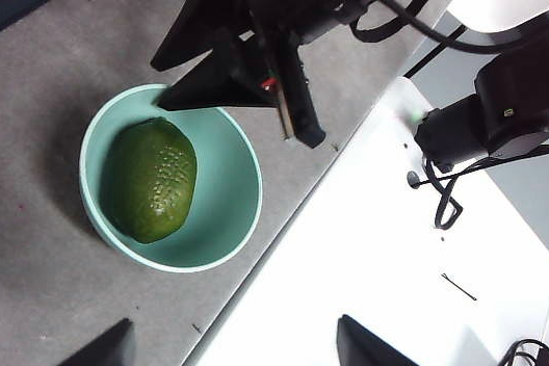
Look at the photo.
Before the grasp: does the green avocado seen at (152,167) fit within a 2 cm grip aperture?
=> no
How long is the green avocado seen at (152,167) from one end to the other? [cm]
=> Best guess, 7.9 cm.
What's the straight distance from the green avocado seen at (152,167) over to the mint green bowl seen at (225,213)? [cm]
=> I'd say 6.7 cm.
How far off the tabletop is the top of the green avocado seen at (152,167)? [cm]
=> Its top is 5.4 cm up.
